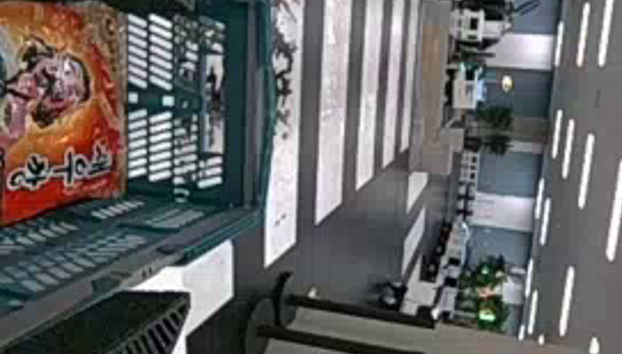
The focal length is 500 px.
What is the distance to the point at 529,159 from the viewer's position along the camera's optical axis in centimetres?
1296.3

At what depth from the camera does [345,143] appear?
3.772 meters

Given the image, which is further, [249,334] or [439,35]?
[439,35]

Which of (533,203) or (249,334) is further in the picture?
(533,203)

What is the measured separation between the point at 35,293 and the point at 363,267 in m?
4.667

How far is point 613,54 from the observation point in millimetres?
6540

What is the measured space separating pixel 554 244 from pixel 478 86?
3.855m

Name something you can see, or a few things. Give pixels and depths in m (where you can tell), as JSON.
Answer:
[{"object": "orange bag", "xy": [51, 109], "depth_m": 0.375}, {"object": "basket wall", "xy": [258, 109]}]

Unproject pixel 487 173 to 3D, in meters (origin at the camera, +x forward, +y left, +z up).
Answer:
(13.583, -4.999, 0.092)

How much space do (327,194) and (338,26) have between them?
1146mm

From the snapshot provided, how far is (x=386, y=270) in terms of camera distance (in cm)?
596.7

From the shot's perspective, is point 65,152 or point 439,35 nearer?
point 65,152

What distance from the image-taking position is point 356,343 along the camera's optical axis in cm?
245.4

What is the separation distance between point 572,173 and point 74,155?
9802 millimetres

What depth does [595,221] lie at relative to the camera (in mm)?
6701

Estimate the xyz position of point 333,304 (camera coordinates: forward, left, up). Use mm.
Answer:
(2907, -141, -730)

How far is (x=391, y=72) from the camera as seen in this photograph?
491.8 centimetres

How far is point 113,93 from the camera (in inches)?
17.05
